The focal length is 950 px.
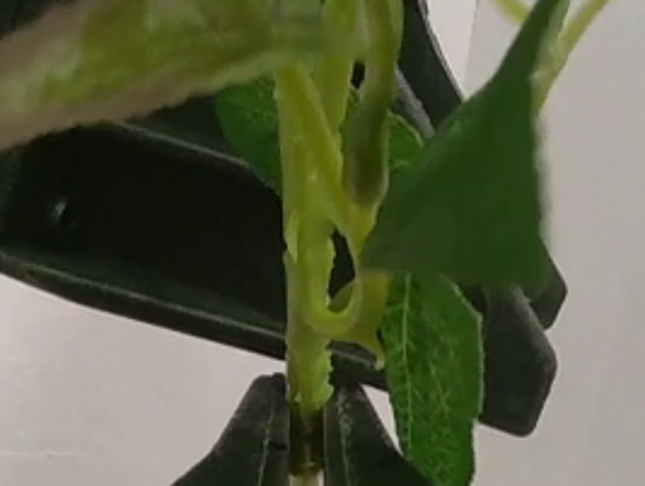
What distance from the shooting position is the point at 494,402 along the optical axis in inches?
5.20

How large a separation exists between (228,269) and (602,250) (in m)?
0.57

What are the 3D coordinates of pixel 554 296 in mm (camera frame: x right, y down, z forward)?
(55, 13, 227)

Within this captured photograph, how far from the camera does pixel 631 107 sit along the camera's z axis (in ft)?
2.12

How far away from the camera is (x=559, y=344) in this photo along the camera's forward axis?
70.5cm

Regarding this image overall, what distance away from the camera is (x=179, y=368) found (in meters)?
0.72

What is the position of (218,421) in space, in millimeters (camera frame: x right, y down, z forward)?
(-83, 142, 750)

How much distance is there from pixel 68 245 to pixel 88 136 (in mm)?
15

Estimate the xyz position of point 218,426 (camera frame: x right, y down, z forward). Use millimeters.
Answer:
(-83, 146, 751)

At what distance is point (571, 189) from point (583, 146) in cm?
3.3

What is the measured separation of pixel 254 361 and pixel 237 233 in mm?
627

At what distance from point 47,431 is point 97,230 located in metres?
0.58

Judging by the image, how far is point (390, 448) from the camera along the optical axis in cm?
10.8

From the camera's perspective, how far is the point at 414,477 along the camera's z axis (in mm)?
99

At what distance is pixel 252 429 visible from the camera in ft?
0.38

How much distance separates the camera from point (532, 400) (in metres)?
0.13

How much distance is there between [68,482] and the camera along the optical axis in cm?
69.4
